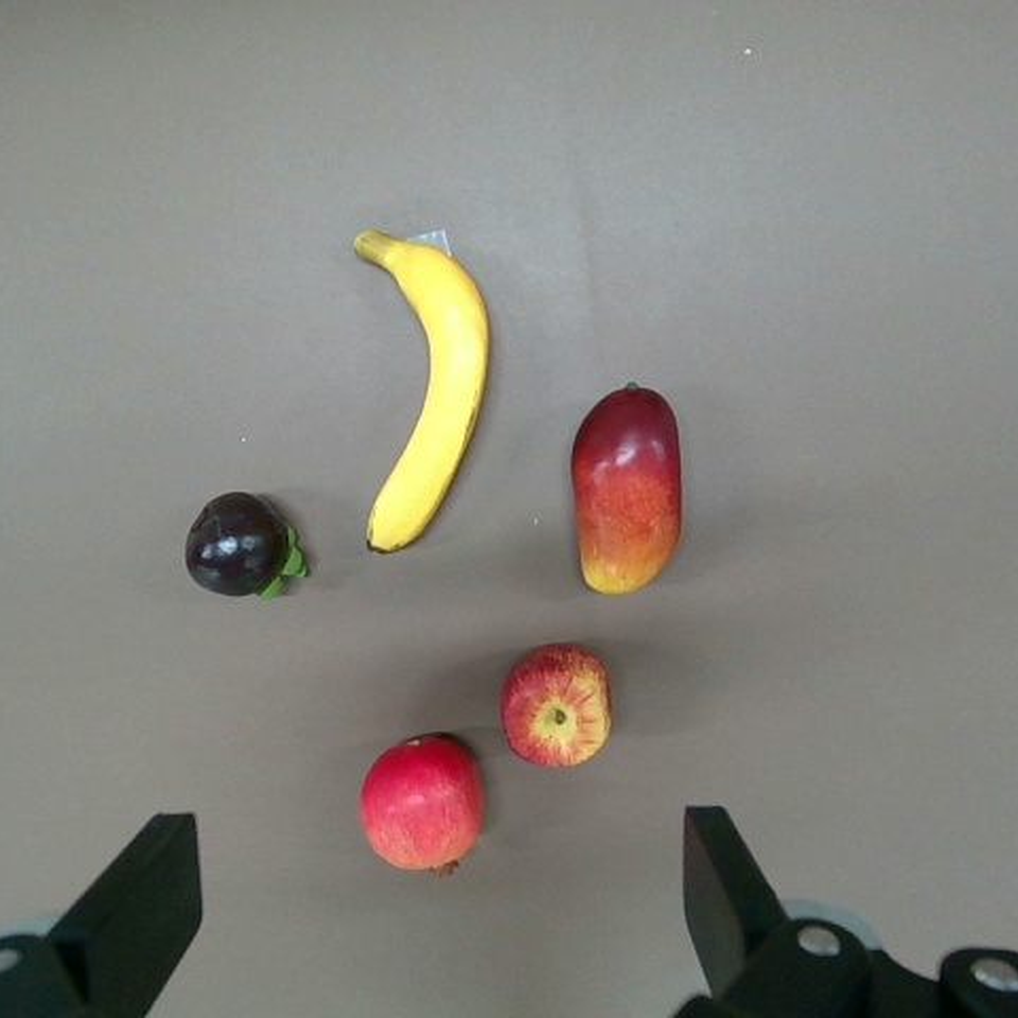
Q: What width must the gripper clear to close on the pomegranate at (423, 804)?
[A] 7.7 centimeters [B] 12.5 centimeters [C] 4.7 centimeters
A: [A]
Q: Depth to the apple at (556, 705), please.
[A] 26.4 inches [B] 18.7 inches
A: [B]
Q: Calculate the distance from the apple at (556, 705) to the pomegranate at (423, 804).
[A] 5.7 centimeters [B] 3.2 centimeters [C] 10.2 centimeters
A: [C]
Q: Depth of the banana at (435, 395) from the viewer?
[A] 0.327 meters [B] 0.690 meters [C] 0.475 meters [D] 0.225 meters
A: [C]
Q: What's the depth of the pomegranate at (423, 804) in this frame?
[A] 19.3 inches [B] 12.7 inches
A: [A]
